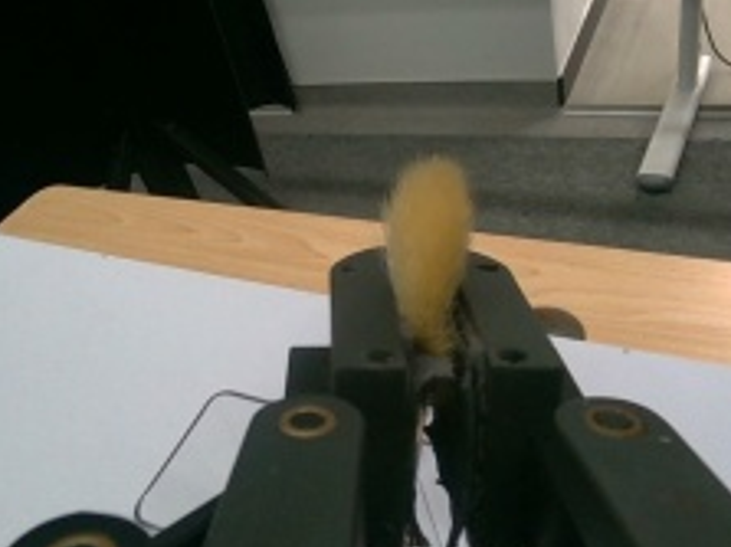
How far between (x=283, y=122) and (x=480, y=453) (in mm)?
2068

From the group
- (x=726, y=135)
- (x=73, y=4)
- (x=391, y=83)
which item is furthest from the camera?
(x=391, y=83)

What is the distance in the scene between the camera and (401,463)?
0.08 meters

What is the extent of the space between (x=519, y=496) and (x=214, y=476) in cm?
22.2

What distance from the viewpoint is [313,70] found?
204.4 cm

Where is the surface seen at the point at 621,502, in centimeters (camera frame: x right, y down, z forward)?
(2.2, 2.0, 6.1)

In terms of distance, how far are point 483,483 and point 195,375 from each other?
15.14 inches

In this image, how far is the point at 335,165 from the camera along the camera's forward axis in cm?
185.6

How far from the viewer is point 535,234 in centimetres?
149.4

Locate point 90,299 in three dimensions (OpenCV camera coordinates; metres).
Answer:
(-0.207, 0.020, 0.530)

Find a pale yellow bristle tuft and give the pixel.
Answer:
(431, 234)

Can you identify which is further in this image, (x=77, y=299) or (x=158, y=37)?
(x=158, y=37)

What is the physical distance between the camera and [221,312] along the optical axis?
48.2cm

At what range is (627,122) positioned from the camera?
67.41 inches

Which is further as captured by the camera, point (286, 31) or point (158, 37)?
point (286, 31)

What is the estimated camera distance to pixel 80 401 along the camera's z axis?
1.480 ft

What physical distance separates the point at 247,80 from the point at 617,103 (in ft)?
3.40

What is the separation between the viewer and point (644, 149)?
1622 millimetres
